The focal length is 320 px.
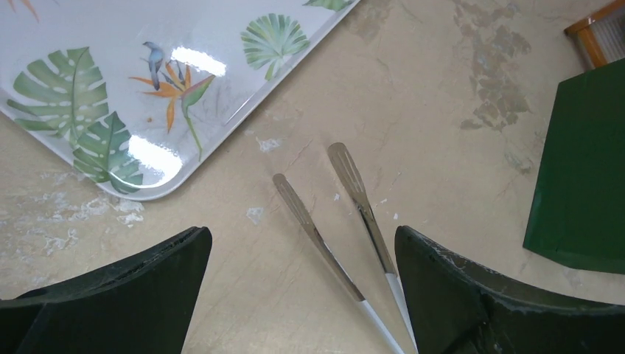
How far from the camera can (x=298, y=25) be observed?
0.331m

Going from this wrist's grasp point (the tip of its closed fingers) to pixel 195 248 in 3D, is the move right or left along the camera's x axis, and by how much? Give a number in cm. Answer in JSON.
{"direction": "left", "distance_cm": 4.2}

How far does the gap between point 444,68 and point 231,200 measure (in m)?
0.297

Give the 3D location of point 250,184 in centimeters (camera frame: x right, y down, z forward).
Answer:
(-6.4, 0.4, 30.9)

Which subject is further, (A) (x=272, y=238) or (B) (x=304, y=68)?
(B) (x=304, y=68)

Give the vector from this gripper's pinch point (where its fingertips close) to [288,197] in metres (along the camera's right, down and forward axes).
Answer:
(-0.021, -0.007, 0.170)

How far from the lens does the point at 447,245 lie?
365 millimetres

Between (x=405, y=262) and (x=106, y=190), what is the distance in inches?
9.57

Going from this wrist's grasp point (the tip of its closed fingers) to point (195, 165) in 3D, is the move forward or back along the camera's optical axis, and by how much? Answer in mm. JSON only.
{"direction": "forward", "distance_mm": 131}

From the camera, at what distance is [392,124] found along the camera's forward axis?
359mm

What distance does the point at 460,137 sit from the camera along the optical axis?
15.10 inches

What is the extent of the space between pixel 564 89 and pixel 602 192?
166 millimetres

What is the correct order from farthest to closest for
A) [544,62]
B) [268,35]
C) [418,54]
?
[544,62]
[418,54]
[268,35]

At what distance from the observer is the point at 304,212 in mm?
321

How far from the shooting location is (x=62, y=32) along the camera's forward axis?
0.270 metres

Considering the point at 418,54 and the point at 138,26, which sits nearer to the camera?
the point at 138,26

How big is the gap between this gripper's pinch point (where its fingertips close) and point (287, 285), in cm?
18.1

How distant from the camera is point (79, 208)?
0.875ft

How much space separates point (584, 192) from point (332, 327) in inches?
12.51

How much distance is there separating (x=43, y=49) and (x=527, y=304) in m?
0.366

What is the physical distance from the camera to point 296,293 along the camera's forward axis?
0.312 m

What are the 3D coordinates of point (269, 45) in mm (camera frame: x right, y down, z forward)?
(-48, -136, 320)

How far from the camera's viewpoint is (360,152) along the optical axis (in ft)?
1.131

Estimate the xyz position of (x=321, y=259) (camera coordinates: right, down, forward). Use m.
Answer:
(0.005, 0.080, 0.322)

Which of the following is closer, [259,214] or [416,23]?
[259,214]

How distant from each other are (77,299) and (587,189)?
17.83 inches

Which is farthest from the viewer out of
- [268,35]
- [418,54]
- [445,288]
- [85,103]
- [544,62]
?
[544,62]
